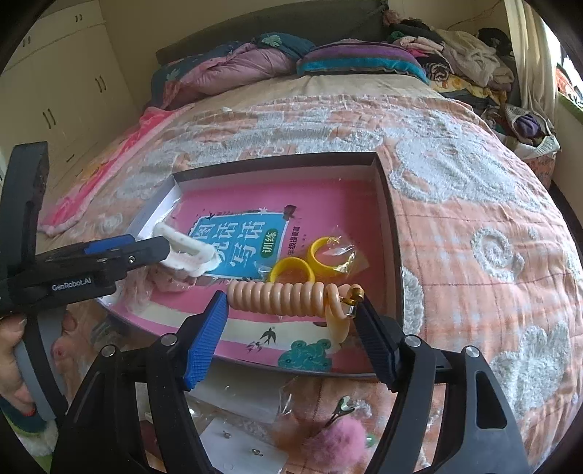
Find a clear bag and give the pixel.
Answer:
[313, 260]

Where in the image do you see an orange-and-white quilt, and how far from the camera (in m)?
[455, 204], 0.204 m

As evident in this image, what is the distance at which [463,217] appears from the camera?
0.191 m

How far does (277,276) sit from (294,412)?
107mm

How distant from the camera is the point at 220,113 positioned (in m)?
0.547

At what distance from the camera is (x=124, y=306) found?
0.198m

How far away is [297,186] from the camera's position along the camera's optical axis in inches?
10.57

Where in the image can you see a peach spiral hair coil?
[280,297]

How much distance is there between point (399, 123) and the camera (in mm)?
364

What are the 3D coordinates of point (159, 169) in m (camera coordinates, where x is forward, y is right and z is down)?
(0.423, -0.293, -0.157)

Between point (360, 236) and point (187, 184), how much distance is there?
264 mm

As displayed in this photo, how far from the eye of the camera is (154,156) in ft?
1.655

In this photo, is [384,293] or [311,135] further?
[311,135]

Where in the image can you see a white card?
(240, 445)

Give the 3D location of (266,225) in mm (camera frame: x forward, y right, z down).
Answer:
(231, -24, -14)

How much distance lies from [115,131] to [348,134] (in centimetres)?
273.5

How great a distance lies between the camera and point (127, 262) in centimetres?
11.8

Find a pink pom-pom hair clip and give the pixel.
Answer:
(339, 441)

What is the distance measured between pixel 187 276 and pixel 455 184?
1.080 ft

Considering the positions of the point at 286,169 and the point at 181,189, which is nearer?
the point at 286,169

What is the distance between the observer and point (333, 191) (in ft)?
0.819

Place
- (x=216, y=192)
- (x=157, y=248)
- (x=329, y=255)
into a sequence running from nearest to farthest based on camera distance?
(x=157, y=248)
(x=329, y=255)
(x=216, y=192)
